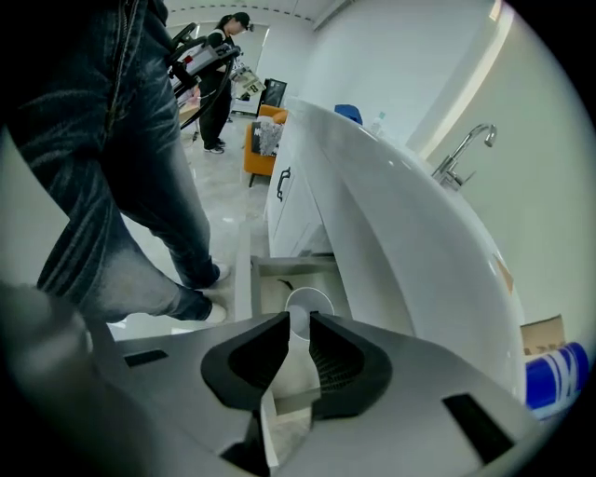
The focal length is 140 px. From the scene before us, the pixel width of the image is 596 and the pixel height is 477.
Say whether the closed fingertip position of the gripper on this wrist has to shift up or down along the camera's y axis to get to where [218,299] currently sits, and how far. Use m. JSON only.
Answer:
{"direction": "down", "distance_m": 0.261}

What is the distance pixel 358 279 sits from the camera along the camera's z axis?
14.9 cm

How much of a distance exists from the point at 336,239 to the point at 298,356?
0.680ft

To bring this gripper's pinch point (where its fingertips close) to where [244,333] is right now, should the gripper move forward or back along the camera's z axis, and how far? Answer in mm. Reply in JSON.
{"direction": "back", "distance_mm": 40}

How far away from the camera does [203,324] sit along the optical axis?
590 mm

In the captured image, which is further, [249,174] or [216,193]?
[249,174]

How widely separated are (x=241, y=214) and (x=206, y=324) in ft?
2.538

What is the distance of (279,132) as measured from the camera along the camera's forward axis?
84.9 centimetres

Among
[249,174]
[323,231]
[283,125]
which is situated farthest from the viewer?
[249,174]

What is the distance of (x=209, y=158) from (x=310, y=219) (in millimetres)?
1665

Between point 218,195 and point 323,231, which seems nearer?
point 323,231

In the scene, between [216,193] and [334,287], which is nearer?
[334,287]

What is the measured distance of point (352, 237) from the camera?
162mm

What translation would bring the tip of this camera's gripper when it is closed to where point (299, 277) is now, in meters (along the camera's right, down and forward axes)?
(0.010, 0.027, 0.211)

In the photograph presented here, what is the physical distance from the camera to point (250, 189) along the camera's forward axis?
118.2 centimetres

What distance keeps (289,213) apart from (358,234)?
0.322 metres

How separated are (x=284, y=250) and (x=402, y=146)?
695 millimetres

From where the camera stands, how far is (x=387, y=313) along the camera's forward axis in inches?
4.10

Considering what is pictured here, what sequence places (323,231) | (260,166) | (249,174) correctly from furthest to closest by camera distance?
1. (249,174)
2. (260,166)
3. (323,231)

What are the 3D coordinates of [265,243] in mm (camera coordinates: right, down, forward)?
(-223, 6, 946)

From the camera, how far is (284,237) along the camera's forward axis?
1.600 ft

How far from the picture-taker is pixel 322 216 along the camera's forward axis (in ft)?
0.781

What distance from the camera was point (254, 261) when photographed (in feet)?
0.745

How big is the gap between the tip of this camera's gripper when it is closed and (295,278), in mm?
209

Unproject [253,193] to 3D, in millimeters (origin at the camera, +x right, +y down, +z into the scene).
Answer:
(-394, -440, 1166)

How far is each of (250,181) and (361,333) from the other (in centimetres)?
132.1

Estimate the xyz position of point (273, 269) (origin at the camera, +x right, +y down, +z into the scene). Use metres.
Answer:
(-0.051, 0.055, 0.281)
